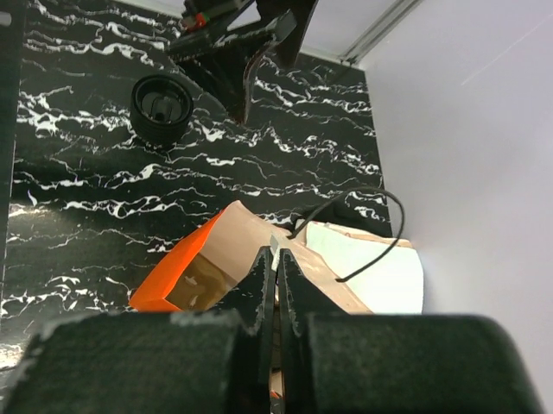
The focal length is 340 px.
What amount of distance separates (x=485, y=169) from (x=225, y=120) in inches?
18.73

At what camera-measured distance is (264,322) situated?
0.246ft

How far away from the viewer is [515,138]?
545mm

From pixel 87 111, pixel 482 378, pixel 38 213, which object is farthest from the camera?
pixel 87 111

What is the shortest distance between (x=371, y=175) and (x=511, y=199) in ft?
0.978

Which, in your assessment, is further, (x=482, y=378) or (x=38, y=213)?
(x=38, y=213)

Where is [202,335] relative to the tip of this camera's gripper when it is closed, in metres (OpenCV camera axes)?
(-0.006, -0.007, -0.116)

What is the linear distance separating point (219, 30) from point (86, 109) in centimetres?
40.1

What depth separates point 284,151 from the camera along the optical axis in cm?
68.4

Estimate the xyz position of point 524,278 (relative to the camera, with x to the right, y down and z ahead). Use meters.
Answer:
(0.387, 0.107, 0.530)

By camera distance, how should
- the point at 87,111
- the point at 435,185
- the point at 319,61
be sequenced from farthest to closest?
1. the point at 319,61
2. the point at 435,185
3. the point at 87,111

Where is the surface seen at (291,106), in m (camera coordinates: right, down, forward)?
(0.025, -0.223, 0.722)

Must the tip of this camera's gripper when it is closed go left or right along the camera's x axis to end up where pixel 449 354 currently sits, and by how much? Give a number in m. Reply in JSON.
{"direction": "right", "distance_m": 0.018}

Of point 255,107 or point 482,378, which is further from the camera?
point 255,107

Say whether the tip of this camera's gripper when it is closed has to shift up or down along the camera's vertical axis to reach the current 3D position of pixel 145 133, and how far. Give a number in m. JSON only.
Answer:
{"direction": "up", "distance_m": 0.140}

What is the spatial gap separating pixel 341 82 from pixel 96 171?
0.583 metres

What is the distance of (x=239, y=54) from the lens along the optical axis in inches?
8.78

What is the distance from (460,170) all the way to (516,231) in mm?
146

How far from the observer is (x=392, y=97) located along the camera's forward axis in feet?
2.557

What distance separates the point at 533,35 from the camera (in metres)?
0.524

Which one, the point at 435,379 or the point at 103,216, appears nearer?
the point at 435,379

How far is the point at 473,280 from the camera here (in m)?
0.604

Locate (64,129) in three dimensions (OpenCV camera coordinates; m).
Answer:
(-0.323, -0.121, 0.502)

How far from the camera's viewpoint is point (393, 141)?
77.7cm

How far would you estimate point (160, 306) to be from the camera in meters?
0.287

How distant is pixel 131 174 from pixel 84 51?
0.220m

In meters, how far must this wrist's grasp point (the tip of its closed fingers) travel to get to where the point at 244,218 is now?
0.194
